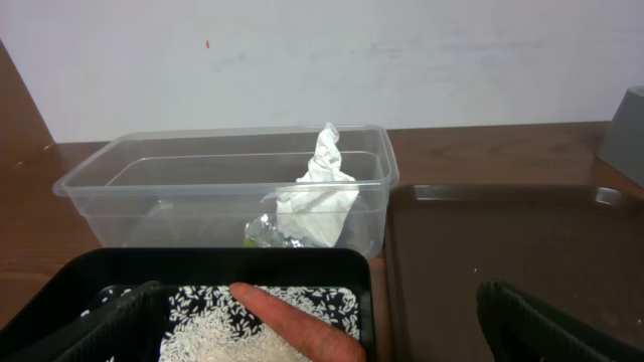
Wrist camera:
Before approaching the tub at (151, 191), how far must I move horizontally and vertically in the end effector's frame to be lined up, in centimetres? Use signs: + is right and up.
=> [-15.1, -6.1]
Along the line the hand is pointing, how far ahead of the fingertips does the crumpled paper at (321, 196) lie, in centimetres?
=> 18.2
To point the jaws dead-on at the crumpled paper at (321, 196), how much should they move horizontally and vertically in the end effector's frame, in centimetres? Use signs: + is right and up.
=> [-0.2, -6.7]
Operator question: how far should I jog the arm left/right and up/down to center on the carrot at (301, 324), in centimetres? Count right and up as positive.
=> [-1.7, -13.3]
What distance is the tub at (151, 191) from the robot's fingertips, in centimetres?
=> 24.2
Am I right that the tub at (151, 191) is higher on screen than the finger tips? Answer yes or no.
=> Yes.
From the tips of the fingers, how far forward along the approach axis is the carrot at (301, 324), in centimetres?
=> 10.2
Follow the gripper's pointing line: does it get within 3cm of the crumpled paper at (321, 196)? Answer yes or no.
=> No.
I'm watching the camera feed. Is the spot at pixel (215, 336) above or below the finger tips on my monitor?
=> Below.
